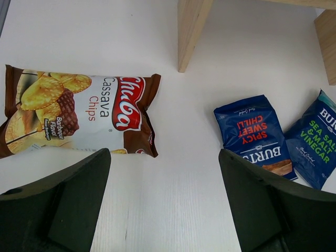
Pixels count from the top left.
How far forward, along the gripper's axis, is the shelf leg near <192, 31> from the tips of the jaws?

about 0.261m

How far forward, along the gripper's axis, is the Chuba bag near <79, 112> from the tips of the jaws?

about 0.137m

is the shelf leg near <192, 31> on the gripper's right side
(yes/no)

yes

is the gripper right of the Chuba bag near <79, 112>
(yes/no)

yes

